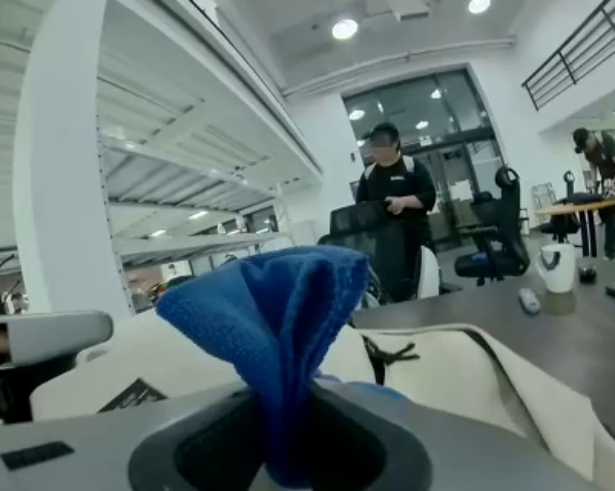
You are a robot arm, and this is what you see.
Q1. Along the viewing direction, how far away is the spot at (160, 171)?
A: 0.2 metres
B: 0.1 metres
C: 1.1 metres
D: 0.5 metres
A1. C

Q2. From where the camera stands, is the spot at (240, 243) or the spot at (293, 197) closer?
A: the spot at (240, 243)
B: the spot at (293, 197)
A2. A

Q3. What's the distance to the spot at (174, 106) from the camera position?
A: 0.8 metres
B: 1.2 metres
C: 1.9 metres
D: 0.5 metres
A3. C

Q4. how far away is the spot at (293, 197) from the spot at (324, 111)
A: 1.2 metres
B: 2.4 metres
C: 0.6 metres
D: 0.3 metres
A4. B

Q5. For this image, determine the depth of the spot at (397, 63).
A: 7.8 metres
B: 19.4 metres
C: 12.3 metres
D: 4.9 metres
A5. D

